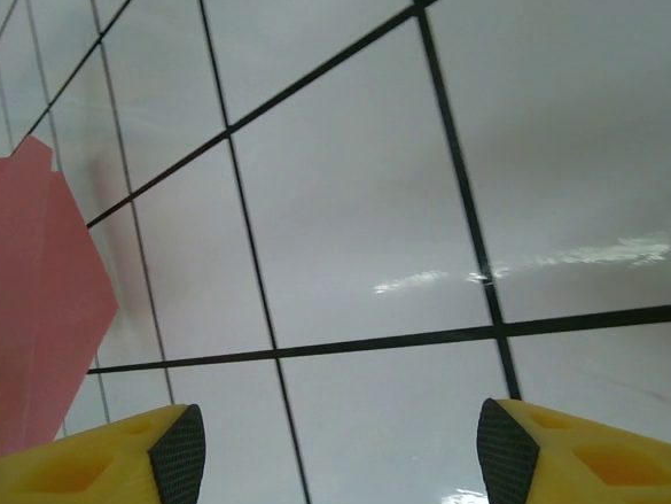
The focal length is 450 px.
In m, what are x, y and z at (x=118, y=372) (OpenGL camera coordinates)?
(-0.146, -0.081, -0.302)

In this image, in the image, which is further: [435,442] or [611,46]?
[435,442]

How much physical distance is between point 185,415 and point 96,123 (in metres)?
0.264

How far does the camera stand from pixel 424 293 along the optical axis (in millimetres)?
146

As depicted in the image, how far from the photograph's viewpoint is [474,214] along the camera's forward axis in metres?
0.132

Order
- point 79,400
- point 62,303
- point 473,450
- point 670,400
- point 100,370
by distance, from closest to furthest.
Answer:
1. point 670,400
2. point 473,450
3. point 62,303
4. point 100,370
5. point 79,400

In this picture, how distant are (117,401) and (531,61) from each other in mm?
316

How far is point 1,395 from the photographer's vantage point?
210mm

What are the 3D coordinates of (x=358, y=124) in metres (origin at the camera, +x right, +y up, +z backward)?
(0.008, 0.044, -0.156)

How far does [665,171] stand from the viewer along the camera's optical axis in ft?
0.337

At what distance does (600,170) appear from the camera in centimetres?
11.1

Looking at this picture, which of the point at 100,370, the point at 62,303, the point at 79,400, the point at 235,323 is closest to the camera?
the point at 235,323

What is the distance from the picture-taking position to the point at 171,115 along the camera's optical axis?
0.756ft

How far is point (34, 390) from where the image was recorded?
23.7 cm

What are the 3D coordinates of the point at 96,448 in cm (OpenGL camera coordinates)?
(-3.8, -3.1, -7.1)

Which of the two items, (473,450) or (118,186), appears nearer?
(473,450)

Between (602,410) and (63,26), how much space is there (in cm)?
37.2

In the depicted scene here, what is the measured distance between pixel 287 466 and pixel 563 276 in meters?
0.144

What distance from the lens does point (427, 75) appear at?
0.453 ft

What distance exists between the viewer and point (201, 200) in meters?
0.220

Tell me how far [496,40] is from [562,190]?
4.5cm

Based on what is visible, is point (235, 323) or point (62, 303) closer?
point (235, 323)

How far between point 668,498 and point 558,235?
0.073 m
